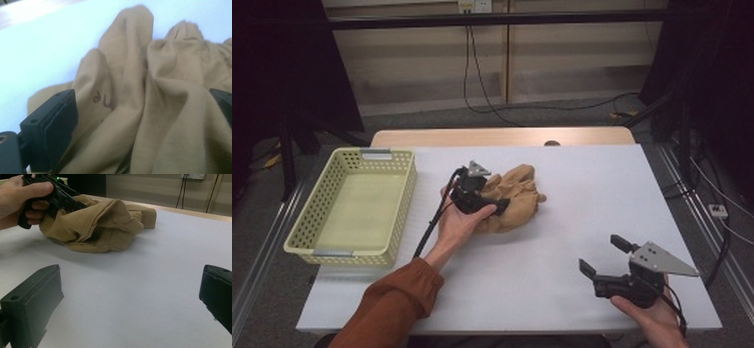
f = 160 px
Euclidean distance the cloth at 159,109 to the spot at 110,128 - 28 mm.
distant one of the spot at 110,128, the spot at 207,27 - The spot at 207,27.
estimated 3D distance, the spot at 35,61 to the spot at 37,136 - 138 mm.
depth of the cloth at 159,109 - 84 mm.
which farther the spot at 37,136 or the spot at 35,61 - The spot at 35,61.
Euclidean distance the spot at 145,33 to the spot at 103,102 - 68 mm.
